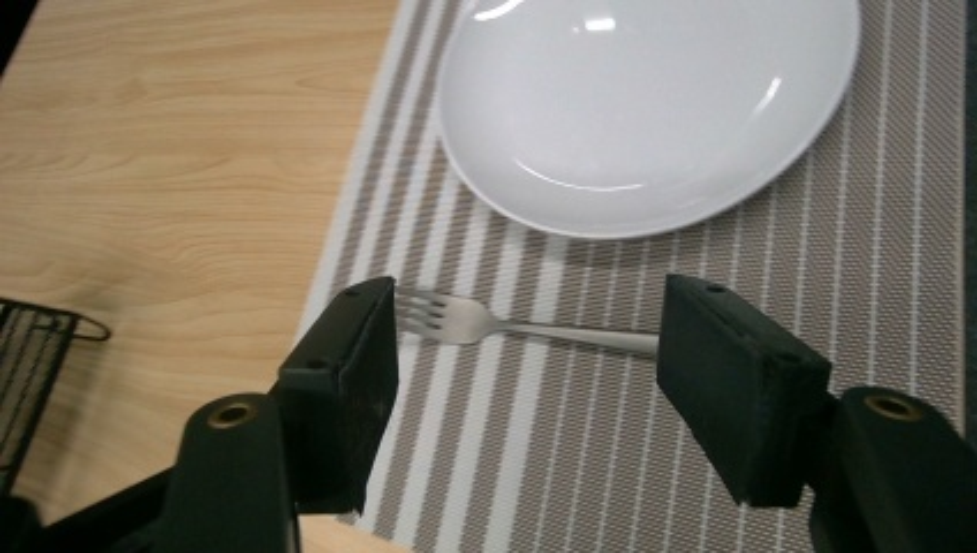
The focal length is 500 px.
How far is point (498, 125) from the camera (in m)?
0.279
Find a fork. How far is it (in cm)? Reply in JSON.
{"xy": [462, 321], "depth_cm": 25.4}
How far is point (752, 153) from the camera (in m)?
0.224
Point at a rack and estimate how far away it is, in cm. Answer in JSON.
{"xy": [28, 369], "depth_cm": 37.1}
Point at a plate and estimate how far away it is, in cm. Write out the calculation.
Location: (644, 104)
Edges: (441, 119), (828, 119)
Span in pixels = 828 - 441 = 387 px
Actual span ≈ 18.4 cm
Distance from the camera = focal length · actual span / span in pixels = 500 · 18.4 / 387 = 23.8 cm
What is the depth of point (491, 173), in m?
0.264
